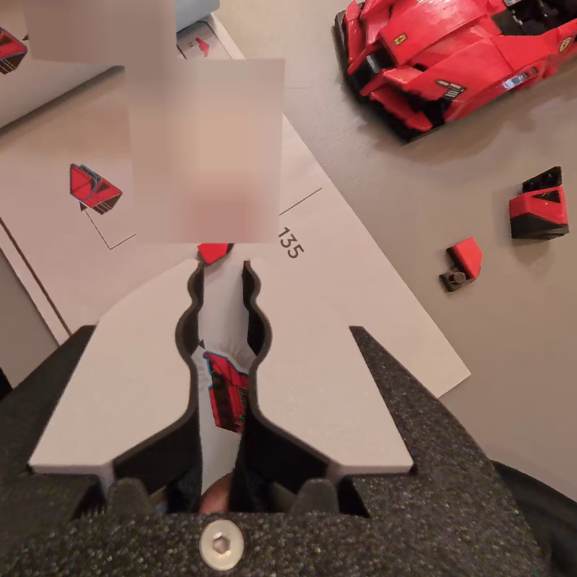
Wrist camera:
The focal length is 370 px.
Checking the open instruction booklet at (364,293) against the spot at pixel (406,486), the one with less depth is the spot at pixel (406,486).
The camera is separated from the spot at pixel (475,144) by 17 centimeters.
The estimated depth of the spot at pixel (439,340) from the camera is 16 centimeters.
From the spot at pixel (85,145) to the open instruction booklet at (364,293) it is 13 centimeters.
